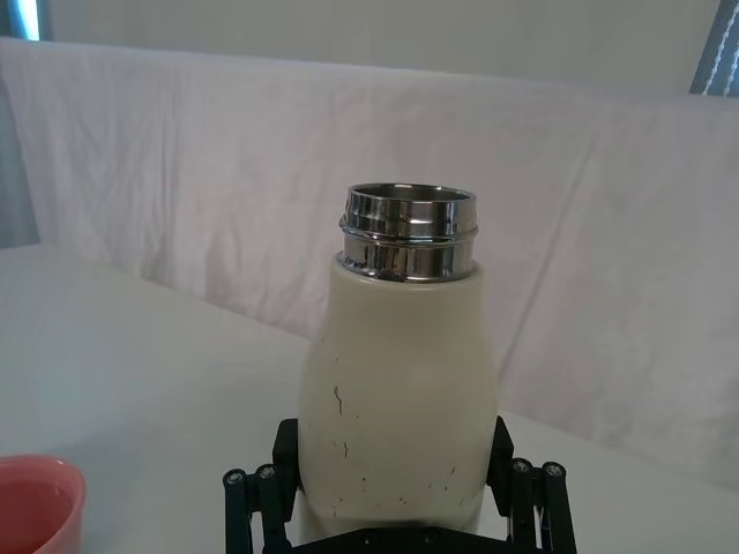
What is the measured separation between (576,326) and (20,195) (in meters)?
0.933

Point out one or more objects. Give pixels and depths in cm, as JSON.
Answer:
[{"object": "pink cup lid", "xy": [31, 504], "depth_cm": 20.4}, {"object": "cream-white thermos", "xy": [398, 381], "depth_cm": 13.4}]

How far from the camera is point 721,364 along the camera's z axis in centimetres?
40.2

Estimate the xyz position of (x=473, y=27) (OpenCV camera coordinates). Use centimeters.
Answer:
(14.6, -37.4, 65.5)

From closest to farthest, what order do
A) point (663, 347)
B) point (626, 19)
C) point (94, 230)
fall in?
point (663, 347), point (626, 19), point (94, 230)

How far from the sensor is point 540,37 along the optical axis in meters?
0.619

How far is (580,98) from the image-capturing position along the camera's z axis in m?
0.404

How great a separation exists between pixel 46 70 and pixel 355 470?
2.814ft

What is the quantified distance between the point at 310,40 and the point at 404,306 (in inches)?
30.75

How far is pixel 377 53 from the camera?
73.0 cm

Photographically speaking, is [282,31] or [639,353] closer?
[639,353]

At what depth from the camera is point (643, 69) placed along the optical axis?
22.43 inches

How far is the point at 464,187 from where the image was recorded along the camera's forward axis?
0.465m

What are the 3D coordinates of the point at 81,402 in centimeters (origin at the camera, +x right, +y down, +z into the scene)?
(-24.2, 9.8, 37.4)

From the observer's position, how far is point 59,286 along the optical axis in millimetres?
582

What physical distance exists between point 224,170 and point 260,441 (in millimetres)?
387

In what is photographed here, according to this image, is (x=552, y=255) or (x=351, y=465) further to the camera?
(x=552, y=255)

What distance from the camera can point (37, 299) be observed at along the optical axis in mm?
539
